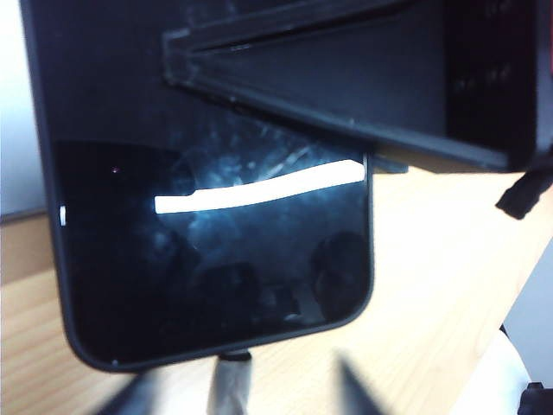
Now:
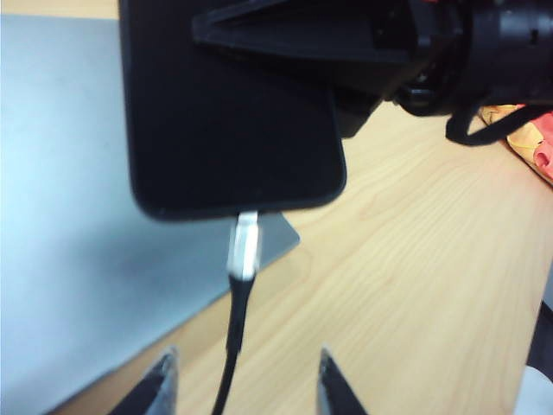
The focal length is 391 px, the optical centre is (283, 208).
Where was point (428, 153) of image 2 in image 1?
hidden
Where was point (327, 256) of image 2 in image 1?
hidden
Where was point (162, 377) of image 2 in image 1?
on the gripper
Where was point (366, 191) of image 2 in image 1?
hidden
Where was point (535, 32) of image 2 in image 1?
out of view
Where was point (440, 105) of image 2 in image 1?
moved
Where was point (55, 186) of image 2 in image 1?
out of view
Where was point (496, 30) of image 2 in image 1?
out of view
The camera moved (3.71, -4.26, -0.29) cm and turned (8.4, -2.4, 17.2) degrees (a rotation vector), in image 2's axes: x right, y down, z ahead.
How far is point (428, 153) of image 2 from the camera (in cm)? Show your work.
Match in image 1: hidden, so can't triangulate
Estimated depth: about 52.4 cm
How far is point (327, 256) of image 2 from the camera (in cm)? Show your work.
Match in image 1: hidden, so can't triangulate
Estimated depth: about 30.4 cm
